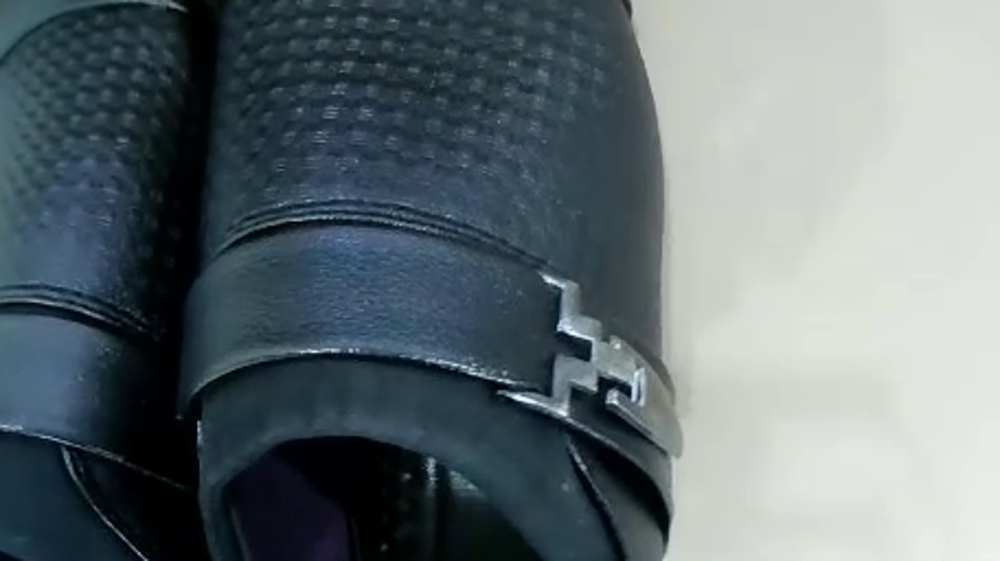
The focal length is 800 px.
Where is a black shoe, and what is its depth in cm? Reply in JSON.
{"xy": [428, 393], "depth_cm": 10.7}
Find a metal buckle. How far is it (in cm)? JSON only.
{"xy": [637, 397], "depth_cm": 12.5}
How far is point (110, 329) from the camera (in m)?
0.133
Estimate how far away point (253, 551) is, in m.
0.119
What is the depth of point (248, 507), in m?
0.119
